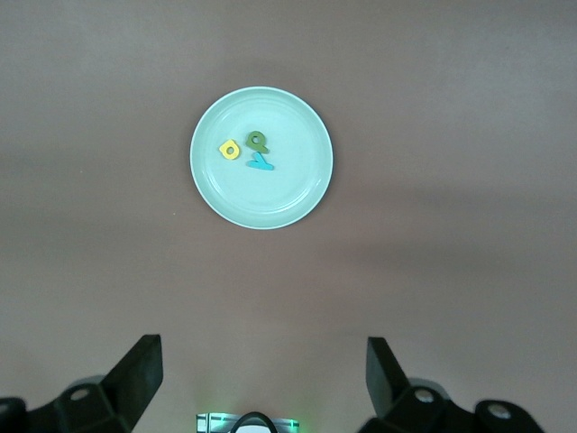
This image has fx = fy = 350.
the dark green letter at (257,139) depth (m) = 0.495
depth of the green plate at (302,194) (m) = 0.515
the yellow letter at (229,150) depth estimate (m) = 0.499
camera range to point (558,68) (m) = 0.469
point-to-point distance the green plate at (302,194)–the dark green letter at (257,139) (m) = 0.102
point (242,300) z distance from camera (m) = 0.585
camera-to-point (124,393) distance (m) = 0.116
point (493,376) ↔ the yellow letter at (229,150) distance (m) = 0.617
